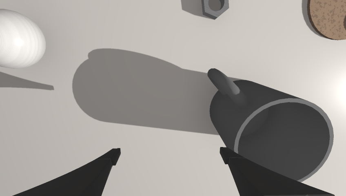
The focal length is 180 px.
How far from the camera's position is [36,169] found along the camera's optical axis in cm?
24.8

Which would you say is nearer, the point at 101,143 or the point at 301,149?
the point at 301,149

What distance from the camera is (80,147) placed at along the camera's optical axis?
240 mm

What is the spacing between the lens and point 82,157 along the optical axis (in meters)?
0.24

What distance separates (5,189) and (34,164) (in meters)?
0.06

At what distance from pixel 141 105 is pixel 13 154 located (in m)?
0.19

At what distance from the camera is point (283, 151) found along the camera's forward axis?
0.18 meters

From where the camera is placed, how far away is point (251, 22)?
203mm

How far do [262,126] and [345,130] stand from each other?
0.380ft

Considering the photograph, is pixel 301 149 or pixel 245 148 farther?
pixel 245 148

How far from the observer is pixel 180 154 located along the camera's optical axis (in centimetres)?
24.3

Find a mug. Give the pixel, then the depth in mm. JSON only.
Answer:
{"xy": [273, 129], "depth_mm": 206}

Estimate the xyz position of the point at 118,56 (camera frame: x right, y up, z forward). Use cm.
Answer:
(-6.5, 4.9, 21.1)

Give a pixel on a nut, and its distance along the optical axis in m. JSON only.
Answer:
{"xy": [212, 13], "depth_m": 0.187}

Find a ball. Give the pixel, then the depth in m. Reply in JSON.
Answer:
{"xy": [19, 40], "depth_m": 0.162}

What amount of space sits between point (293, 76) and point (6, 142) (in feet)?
1.25

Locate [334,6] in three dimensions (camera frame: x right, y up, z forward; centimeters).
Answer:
(17.8, 10.1, 19.5)

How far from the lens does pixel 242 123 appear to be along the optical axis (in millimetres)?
134

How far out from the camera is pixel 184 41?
0.679 ft

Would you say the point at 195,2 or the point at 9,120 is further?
the point at 9,120
